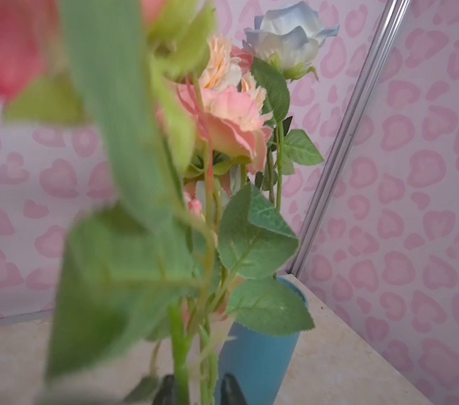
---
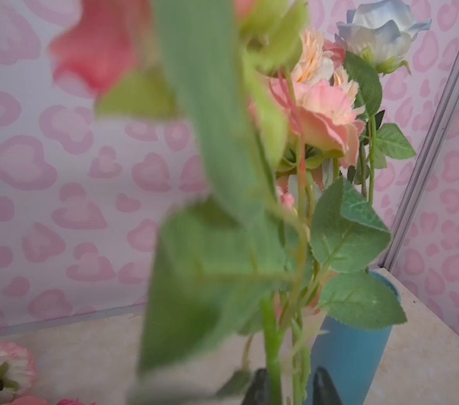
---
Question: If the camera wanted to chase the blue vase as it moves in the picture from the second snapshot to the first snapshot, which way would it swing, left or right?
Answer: left

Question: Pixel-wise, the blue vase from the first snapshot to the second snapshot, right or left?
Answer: right

